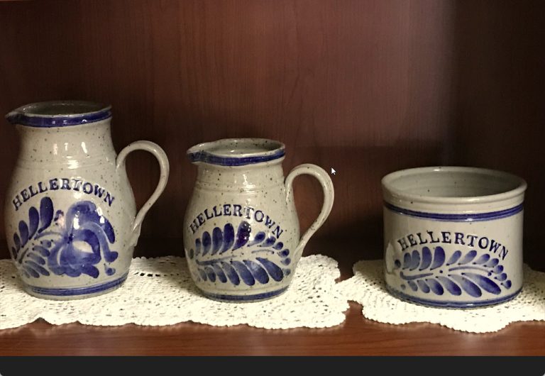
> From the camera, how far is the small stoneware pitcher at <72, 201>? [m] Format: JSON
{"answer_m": 1.243}
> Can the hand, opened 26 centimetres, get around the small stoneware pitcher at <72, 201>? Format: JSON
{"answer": true}
